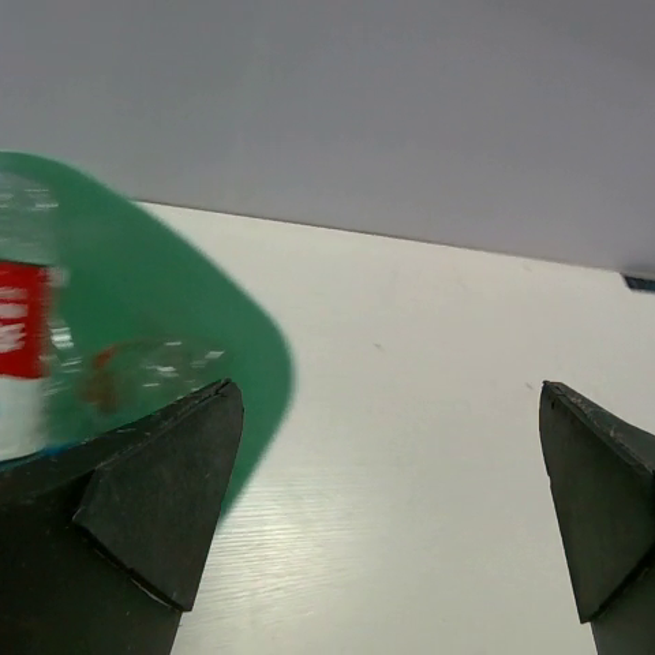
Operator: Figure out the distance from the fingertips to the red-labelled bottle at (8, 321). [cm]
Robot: About 18.5 cm from the red-labelled bottle at (8, 321).
